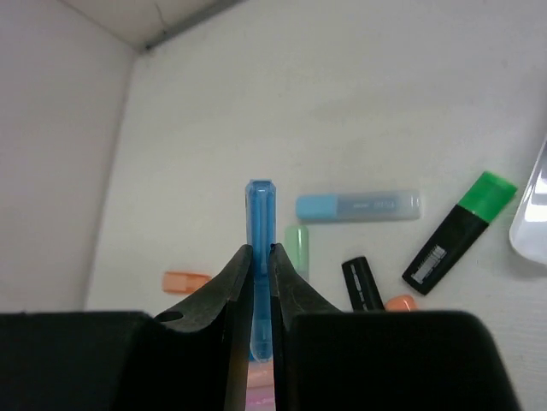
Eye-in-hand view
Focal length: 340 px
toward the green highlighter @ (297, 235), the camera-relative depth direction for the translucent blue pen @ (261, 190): farther
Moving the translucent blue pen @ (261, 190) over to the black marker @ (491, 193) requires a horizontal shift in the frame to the right.
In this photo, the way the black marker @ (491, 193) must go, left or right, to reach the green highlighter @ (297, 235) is left.
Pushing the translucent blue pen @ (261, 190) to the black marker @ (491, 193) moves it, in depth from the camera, farther
